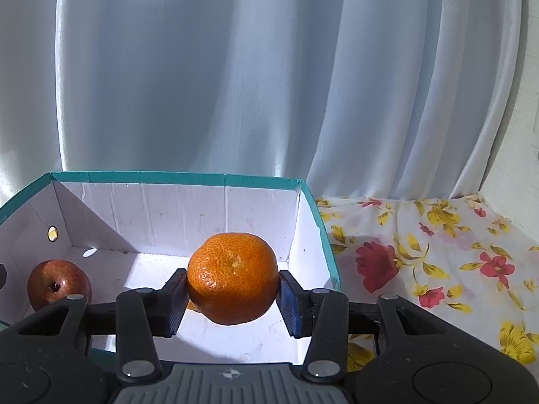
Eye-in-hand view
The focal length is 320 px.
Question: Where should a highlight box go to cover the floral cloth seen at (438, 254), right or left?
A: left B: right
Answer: B

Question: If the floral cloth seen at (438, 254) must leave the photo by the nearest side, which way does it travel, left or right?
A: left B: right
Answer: B

